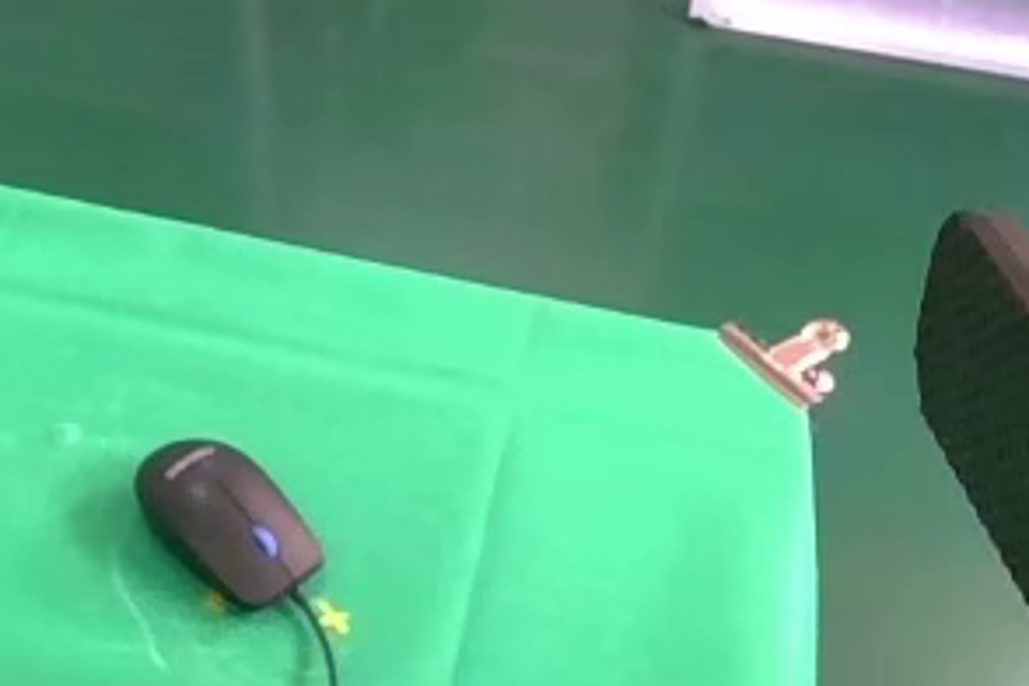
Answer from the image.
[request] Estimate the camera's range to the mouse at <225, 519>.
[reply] Around 0.737 m.
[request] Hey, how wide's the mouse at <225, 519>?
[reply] Around 0.057 m.
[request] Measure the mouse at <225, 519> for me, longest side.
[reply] Around 0.096 m.
